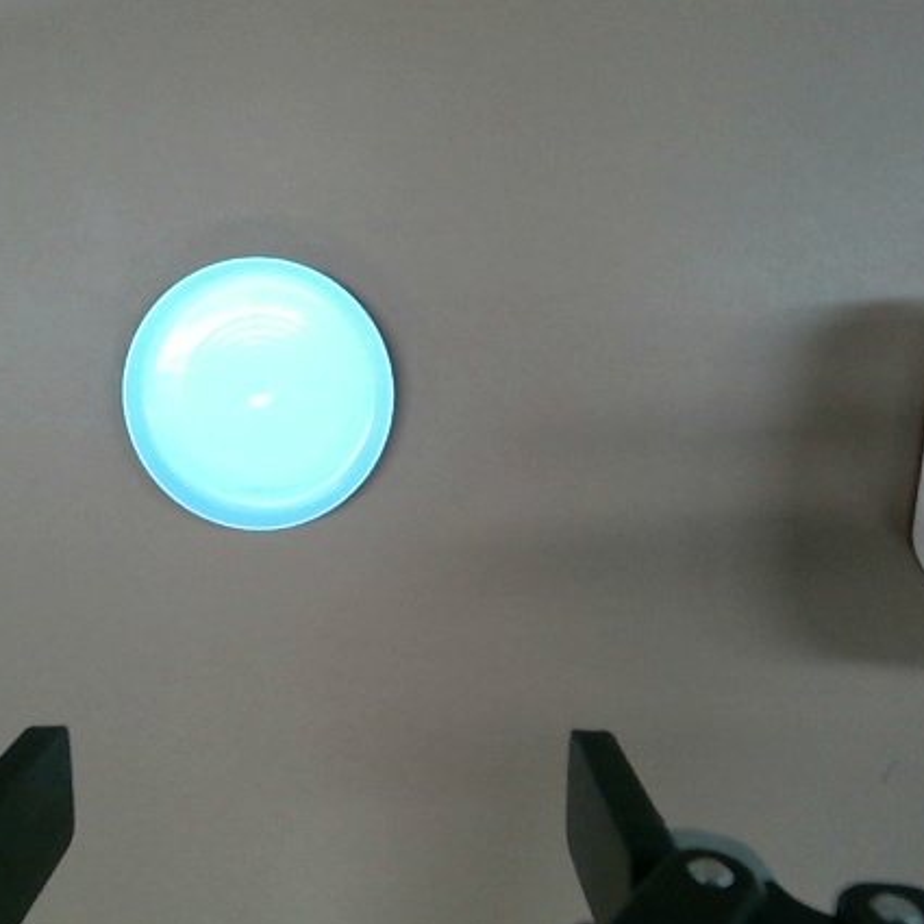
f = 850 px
Before approaching the light blue plate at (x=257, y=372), how far must I move horizontally and vertically to be lined up? Use mm. Answer: 70 to the left / 85 up
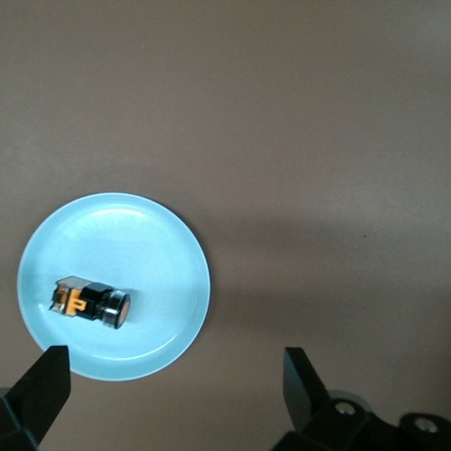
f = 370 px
Before approaching the light blue plate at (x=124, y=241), how far must I move horizontally and vertically to be lined up? Use mm. Answer: 64 to the left / 32 up
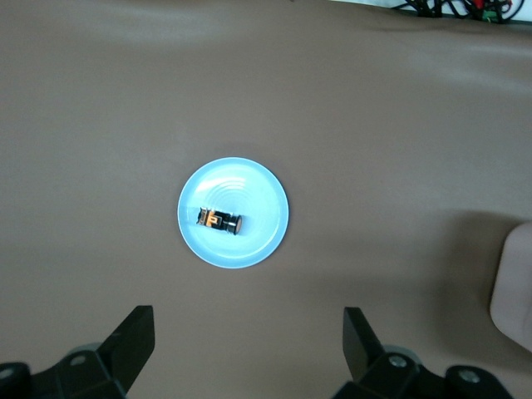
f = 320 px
Before approaching the light blue plate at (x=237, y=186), how far must I move horizontally and vertically to be lined up? Use mm. Answer: 44 to the left / 56 up
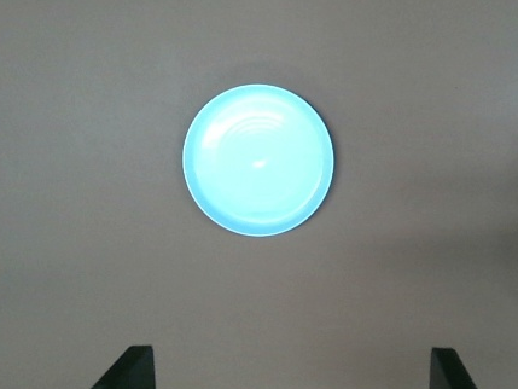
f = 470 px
Before approaching the light blue plate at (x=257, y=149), how far must I move horizontally and vertically to be lined up? Use mm. Answer: 70 to the left / 85 up
